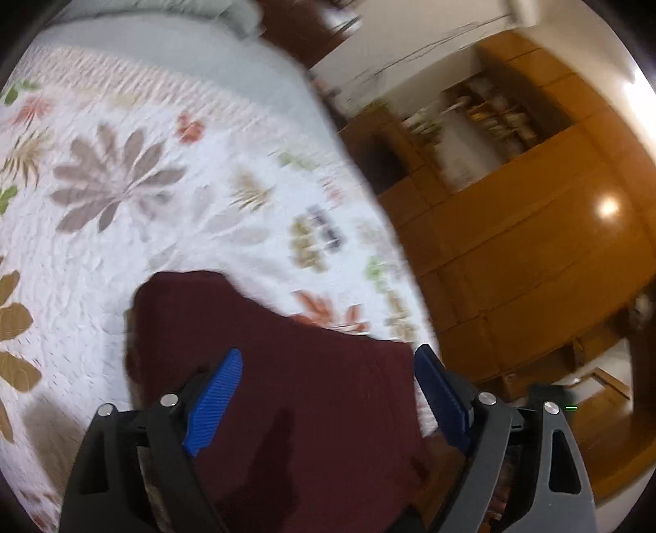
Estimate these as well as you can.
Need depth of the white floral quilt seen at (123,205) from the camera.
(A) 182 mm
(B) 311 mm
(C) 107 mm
(A)
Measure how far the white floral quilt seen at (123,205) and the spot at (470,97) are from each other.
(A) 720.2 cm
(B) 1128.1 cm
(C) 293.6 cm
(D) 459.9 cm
(C)
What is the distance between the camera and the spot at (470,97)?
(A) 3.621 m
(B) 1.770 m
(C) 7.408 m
(B)
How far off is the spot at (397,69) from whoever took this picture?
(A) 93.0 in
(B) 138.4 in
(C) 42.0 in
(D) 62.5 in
(D)
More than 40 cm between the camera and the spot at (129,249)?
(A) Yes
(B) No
(B)
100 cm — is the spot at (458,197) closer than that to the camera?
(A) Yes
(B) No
(B)
